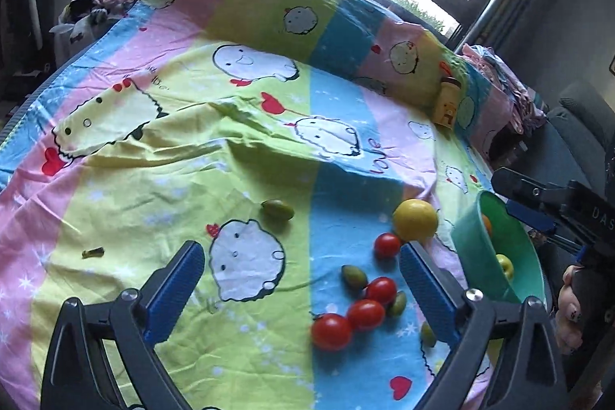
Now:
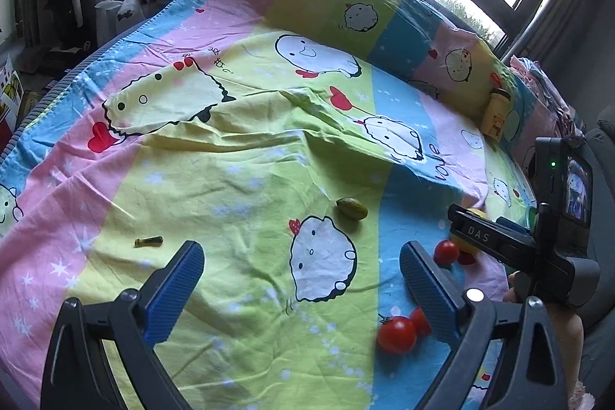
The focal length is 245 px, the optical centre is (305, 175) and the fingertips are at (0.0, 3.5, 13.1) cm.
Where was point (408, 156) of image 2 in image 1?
[340, 153]
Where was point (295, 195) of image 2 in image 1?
[213, 201]
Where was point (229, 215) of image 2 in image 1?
[157, 224]
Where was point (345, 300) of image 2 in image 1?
[275, 299]
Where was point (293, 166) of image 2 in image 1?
[213, 174]
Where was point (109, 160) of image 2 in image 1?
[59, 182]
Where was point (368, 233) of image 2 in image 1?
[298, 232]
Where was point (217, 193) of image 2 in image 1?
[147, 205]
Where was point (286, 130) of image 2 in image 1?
[210, 140]
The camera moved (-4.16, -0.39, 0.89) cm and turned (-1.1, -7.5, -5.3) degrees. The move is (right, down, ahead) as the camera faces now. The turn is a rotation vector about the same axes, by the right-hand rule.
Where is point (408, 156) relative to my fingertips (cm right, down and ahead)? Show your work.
In image 1: (340, 153)
Lens distortion: too large to triangulate
Estimated depth: about 28.0 cm
Right of the camera: about 12.5 cm
Down from the camera: about -2.3 cm
From the fingertips = (right, down, depth) - fingertips = (12.5, -2.3, 28.0) - (0.0, 3.5, 13.1) = (12.5, -5.8, 14.9) cm
If I closed now, would that point be between the fingertips? no
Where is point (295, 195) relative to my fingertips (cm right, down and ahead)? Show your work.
In image 1: (213, 201)
Lens distortion: too large to triangulate
Estimated depth: about 18.3 cm
Right of the camera = (x - centre x) * depth / focal length = (295 - 305) * 18.3 / 245 = -0.7 cm
Down from the camera = (y - centre y) * depth / focal length = (195 - 175) * 18.3 / 245 = 1.5 cm
From the fingertips = (right, down, depth) - fingertips = (-0.7, 1.5, 18.3) - (0.0, 3.5, 13.1) = (-0.7, -2.0, 5.2) cm
If I closed now, would that point be between the fingertips? no
